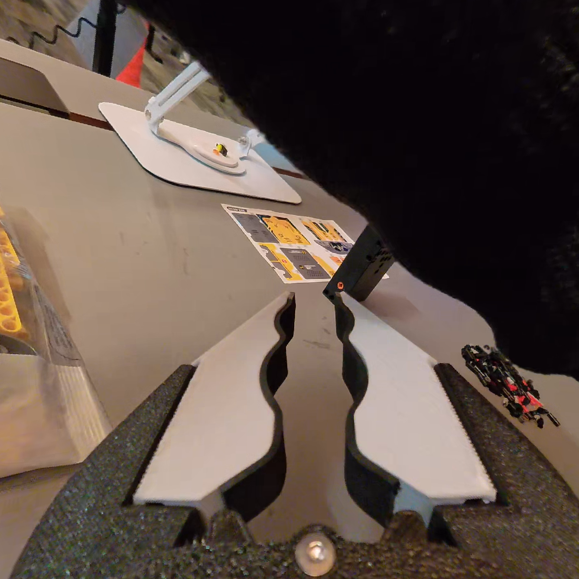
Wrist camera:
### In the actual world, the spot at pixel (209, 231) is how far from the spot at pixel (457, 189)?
28.5 cm

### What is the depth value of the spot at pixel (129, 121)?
44.9 cm

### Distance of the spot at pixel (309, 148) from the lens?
9.5 cm

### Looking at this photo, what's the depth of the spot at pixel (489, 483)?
5.9 cm

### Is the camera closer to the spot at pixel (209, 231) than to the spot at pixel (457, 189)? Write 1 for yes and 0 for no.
0

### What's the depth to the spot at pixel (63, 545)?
5.5 cm

